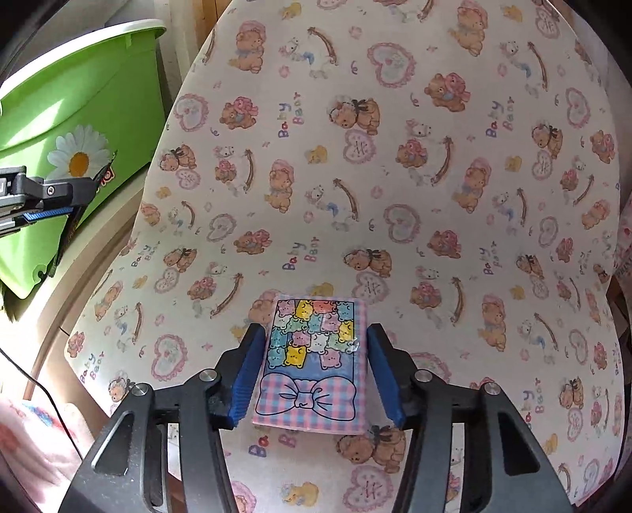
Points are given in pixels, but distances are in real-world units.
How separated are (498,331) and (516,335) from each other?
19mm

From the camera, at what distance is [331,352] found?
11.0 centimetres

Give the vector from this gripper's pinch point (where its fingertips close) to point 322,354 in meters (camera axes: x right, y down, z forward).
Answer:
(0.002, 0.005, -0.020)

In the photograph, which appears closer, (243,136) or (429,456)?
(429,456)

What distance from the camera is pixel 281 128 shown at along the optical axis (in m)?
0.177

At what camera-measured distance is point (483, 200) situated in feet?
0.547

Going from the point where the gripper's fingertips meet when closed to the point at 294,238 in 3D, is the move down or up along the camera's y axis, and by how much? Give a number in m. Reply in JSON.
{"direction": "up", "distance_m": 0.060}

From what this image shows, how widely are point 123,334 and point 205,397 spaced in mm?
151

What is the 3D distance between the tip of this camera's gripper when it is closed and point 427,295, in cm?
8.7

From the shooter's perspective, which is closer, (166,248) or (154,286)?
(154,286)

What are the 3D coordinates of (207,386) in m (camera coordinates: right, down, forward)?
(-0.037, 0.041, 0.069)

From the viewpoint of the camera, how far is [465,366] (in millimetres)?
123

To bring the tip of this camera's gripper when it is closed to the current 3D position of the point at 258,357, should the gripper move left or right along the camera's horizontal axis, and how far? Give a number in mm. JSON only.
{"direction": "left", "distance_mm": 27}

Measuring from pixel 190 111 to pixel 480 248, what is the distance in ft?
0.930

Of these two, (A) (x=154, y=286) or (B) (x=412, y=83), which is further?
(A) (x=154, y=286)

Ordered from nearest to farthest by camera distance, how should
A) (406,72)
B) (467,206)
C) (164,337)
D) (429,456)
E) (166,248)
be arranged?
(429,456), (406,72), (164,337), (467,206), (166,248)

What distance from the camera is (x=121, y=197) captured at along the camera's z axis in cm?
27.2

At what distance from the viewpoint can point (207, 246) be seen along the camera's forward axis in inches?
8.30

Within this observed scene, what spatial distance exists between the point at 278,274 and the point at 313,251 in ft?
0.113

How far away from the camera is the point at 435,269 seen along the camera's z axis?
0.176 metres

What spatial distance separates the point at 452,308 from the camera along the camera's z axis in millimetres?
152

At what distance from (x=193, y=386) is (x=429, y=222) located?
0.669 feet

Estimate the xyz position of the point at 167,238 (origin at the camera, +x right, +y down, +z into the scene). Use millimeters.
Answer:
(-160, -29, 225)

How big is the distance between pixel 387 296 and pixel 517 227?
153 millimetres

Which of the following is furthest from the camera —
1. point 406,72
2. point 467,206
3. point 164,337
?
point 467,206

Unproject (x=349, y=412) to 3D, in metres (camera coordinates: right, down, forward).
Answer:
(0.014, 0.062, 0.089)

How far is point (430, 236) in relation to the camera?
0.195 m
